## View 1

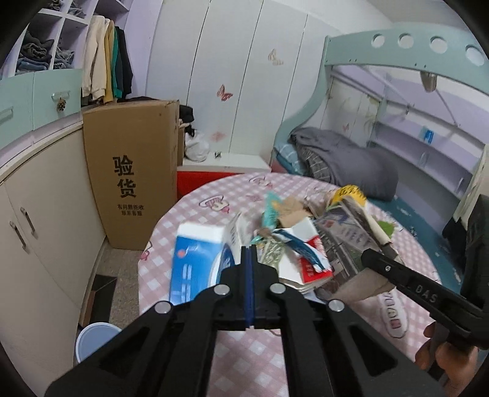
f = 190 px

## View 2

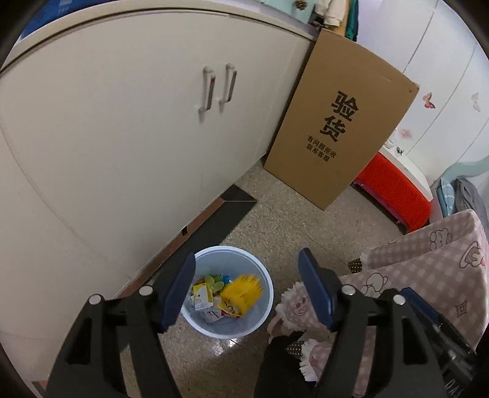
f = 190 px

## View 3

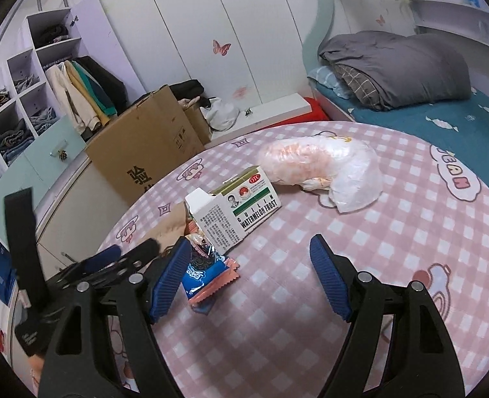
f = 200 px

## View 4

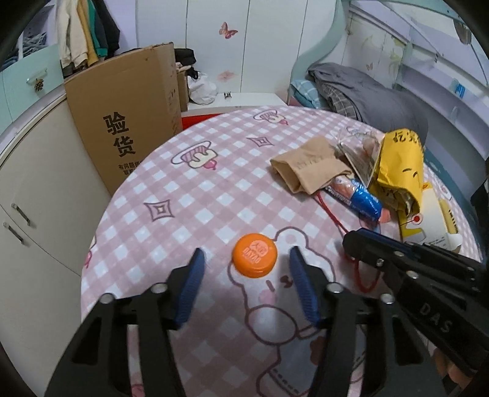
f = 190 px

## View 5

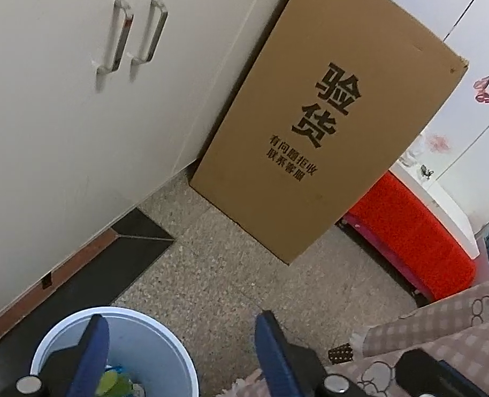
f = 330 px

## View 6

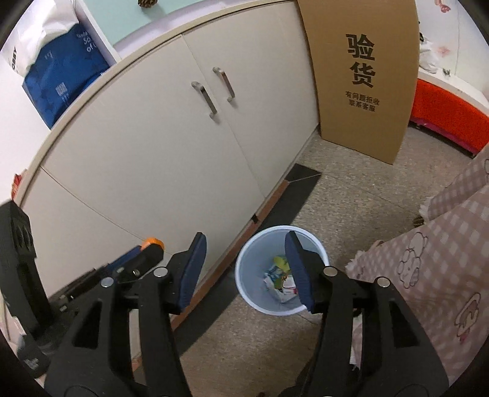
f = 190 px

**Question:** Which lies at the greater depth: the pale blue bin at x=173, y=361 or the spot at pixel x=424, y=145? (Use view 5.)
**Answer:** the spot at pixel x=424, y=145

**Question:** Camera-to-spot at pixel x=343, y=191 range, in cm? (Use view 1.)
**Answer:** 30 cm

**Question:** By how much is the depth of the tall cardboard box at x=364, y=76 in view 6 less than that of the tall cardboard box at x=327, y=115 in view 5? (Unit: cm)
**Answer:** 29 cm

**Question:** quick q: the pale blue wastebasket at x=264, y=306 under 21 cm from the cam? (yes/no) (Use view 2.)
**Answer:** no

